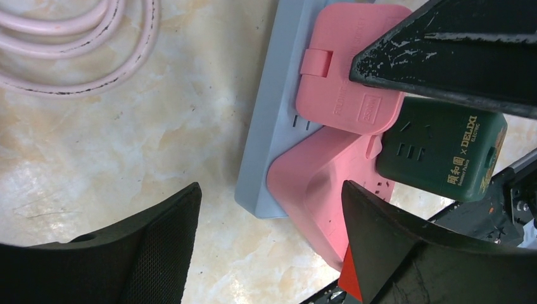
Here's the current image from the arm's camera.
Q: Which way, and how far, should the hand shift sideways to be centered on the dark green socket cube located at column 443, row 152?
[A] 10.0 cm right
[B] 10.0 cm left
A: A
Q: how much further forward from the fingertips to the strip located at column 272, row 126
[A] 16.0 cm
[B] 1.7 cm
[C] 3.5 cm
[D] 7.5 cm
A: C
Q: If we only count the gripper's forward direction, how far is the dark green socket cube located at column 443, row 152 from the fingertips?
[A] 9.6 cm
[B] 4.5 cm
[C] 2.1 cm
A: C
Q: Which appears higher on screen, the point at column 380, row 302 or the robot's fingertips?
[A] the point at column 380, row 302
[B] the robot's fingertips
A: B
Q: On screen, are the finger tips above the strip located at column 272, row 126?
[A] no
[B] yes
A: A
